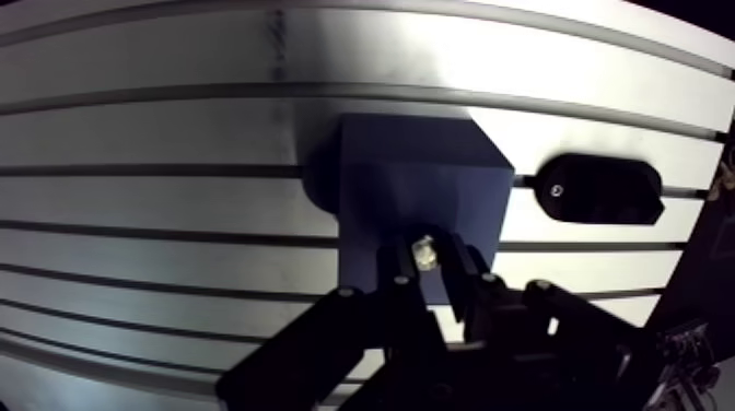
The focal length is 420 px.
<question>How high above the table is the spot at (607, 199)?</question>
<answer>35 millimeters</answer>
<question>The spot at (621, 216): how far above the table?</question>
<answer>39 millimeters</answer>
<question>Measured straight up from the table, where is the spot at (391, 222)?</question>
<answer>70 millimeters</answer>
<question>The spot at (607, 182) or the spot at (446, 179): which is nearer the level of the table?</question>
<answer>The spot at (607, 182)</answer>
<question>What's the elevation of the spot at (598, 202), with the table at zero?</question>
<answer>35 millimeters</answer>
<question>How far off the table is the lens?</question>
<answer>223 millimeters</answer>
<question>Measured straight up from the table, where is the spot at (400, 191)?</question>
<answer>70 millimeters</answer>
